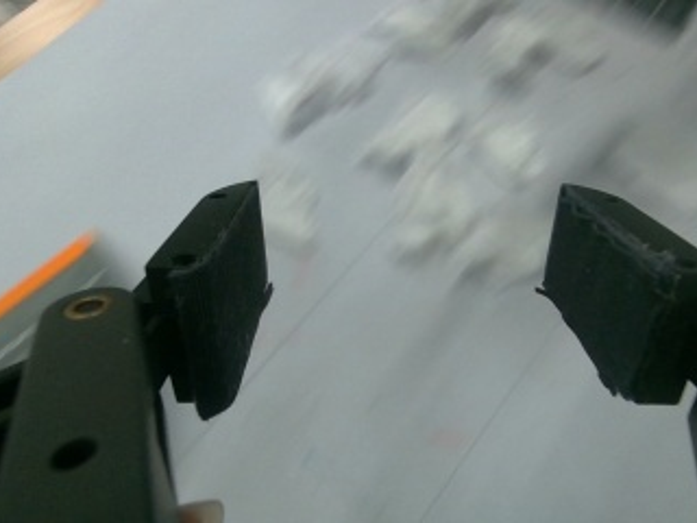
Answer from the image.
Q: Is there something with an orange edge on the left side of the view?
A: Yes, there is an object with a bright orange edge on the left.
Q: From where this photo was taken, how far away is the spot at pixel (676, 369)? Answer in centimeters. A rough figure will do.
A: 8 cm.
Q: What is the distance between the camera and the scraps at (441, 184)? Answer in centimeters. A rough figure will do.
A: 23 cm.
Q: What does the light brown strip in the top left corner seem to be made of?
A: It seems to be made of wood.
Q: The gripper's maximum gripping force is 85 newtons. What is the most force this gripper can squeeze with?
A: The gripper can squeeze with up to 85 newtons.
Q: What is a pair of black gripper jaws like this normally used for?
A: Grasping and holding objects
